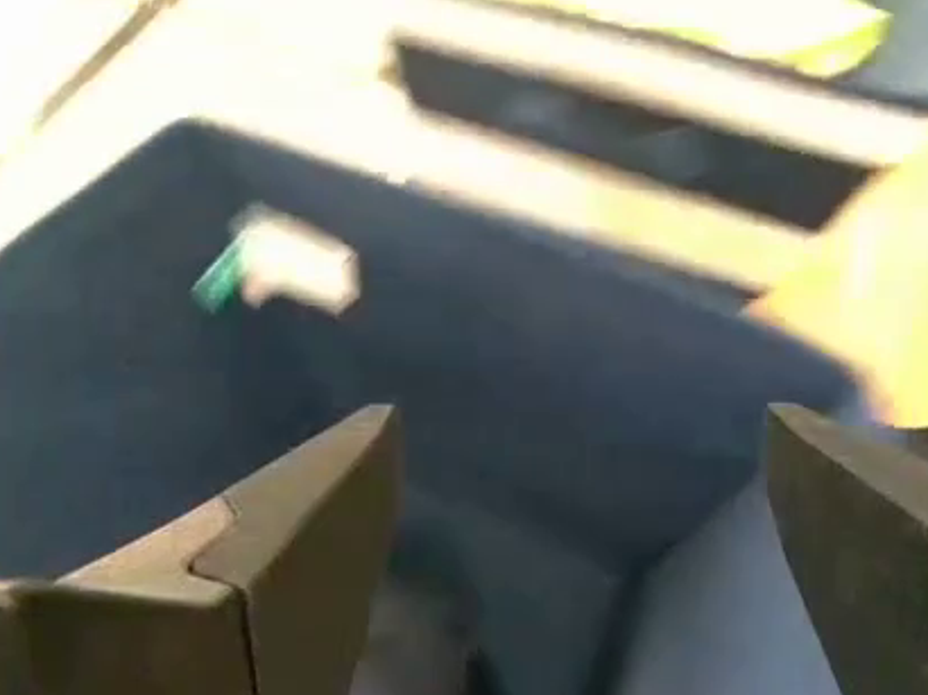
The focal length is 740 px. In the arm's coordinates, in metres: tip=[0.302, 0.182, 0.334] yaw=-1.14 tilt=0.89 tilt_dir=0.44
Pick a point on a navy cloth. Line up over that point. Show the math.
Navy cloth: pixel (73, 401)
Spot straight below the gripper: (549, 668)
Gap right in the image ~ -0.180 m
Gap up in the image ~ 0.073 m
Image right, in the arm's axes = (cos(yaw), sin(yaw)) = (cos(-1.14), sin(-1.14)) = (0.418, -0.909)
Image up, in the arm's axes = (-sin(yaw), cos(yaw)) = (0.909, 0.418)
Move = gap right * image right + gap up * image up = -0.180 * (0.418, -0.909) + 0.073 * (0.909, 0.418) = (-0.009, 0.194) m
New position = tip + move = (0.302, 0.182) + (-0.009, 0.194) = (0.293, 0.376) m
Distance to move = sqrt((-0.009)**2 + 0.194**2) = 0.194 m
Lined up already (within 0.02 m)? 0.194 >= 0.02, so no
